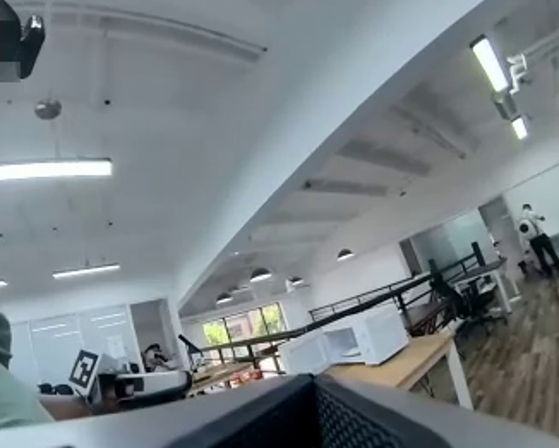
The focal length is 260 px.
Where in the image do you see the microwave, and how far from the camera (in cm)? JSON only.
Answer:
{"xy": [360, 333], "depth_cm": 120.4}

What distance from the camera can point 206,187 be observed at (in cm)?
368.7

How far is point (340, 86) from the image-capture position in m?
1.548

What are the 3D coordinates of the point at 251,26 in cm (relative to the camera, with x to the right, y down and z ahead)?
(-28.4, -168.8, 198.8)

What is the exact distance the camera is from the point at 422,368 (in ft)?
3.008

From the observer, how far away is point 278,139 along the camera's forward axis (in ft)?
7.014

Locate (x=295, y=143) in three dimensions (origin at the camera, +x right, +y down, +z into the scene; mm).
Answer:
(115, -611, 1938)

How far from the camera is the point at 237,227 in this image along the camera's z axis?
2833mm

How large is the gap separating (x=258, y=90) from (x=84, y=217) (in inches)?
150.27

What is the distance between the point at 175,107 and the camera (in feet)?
9.398

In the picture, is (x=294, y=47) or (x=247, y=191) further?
(x=247, y=191)

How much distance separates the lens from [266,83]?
228.7cm

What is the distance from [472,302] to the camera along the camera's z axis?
9.295ft

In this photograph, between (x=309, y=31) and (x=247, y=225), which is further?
(x=247, y=225)

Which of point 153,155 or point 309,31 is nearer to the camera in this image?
point 309,31

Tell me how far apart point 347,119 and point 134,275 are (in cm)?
580.8

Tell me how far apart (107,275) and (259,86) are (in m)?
5.219

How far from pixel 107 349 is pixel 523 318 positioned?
7.286 metres
